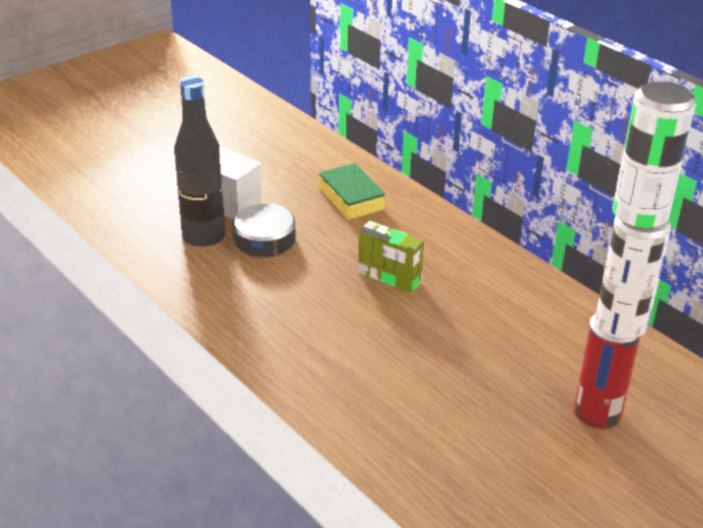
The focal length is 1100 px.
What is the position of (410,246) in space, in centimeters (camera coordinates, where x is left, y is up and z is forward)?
(-7.4, 2.1, 136.5)

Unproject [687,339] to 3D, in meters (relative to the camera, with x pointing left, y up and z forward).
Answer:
(-0.549, -0.124, 1.800)

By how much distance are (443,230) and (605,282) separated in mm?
430

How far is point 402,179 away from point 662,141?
657 mm

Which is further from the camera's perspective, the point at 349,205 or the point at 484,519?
the point at 349,205

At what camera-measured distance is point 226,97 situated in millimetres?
1807

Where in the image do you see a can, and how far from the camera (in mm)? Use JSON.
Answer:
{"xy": [264, 230], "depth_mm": 1444}

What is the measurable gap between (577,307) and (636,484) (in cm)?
29.4

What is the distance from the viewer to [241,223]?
1456mm

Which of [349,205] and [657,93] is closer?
[657,93]

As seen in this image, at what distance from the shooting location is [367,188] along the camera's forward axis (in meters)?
1.541

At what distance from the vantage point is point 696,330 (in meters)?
1.776

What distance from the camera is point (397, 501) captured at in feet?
3.686

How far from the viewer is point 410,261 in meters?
1.371

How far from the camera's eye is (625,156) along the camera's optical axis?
102.6 centimetres

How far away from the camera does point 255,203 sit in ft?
5.052

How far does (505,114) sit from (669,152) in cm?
94.4

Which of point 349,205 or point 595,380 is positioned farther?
point 349,205
